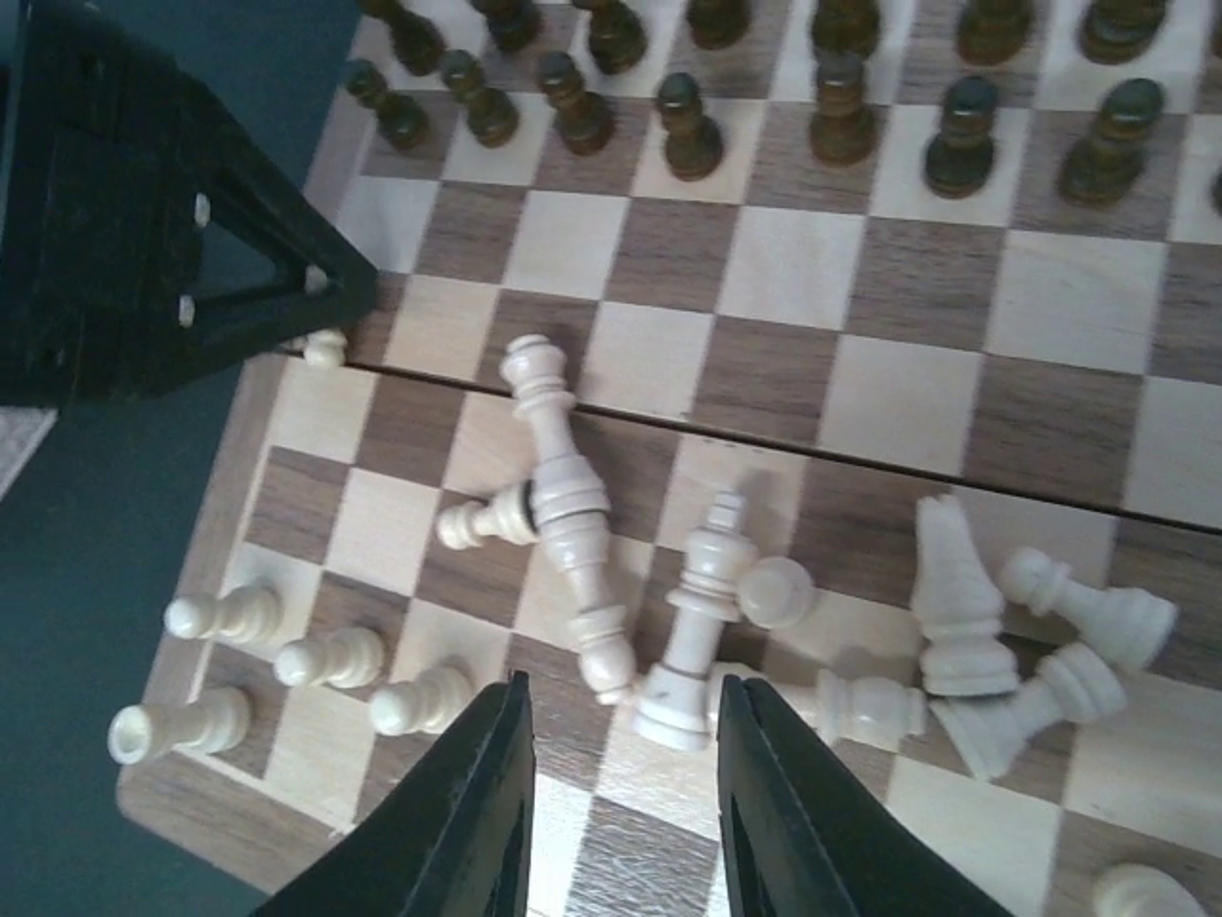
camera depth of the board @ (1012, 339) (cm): 16
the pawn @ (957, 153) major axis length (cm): 3
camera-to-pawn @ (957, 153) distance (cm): 16
